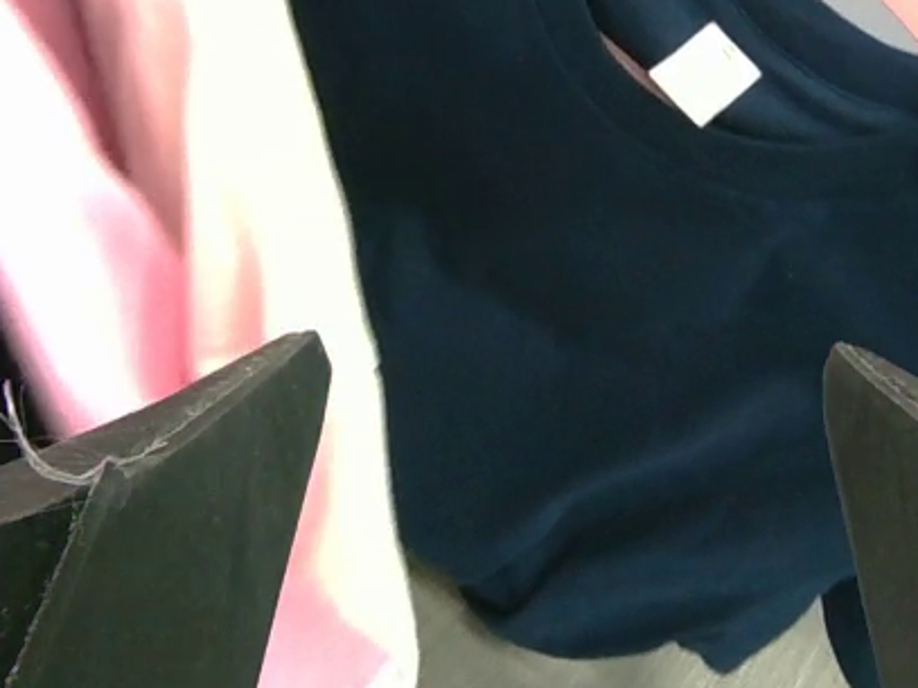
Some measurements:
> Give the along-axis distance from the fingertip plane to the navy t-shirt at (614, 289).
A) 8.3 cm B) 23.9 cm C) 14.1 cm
C) 14.1 cm
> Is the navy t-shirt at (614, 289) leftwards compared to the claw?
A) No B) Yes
A) No
